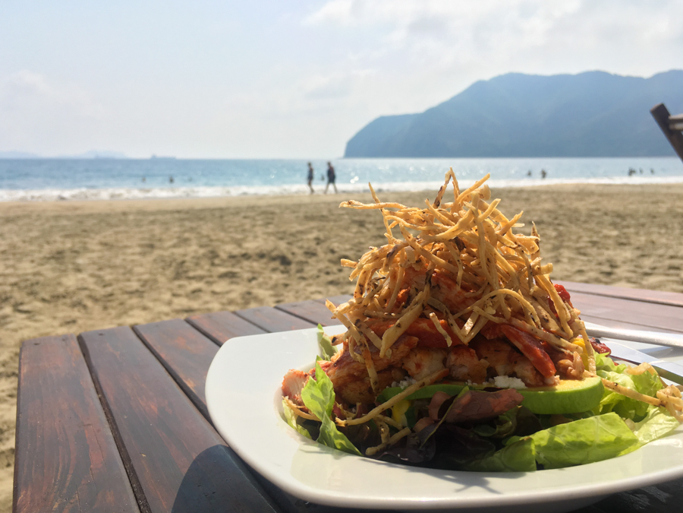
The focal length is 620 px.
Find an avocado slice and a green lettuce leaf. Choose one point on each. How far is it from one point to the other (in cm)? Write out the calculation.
Avocado slice: at (533, 397), depth ≈ 29.8 cm
Green lettuce leaf: at (583, 441), depth ≈ 27.4 cm
Gap across the image ≈ 2.1 cm
Depth gap = 29.8 - 27.4 = 2.4 cm
Total distance = √(gap across the image² + depth gap²) = √(2.1² + 2.4²) = 3.2 cm
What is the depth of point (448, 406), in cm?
29.9
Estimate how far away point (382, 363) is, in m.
0.322
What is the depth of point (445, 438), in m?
0.293
